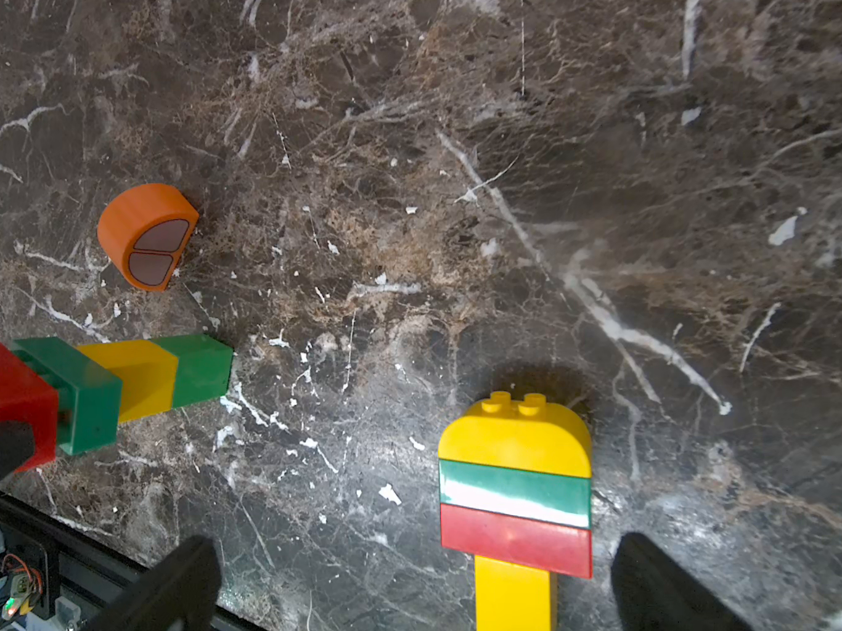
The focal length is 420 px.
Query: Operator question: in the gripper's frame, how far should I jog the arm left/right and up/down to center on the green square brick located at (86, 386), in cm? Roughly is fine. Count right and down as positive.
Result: [-15, 2]
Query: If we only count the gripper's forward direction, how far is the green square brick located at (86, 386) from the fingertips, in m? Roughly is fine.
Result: 0.09
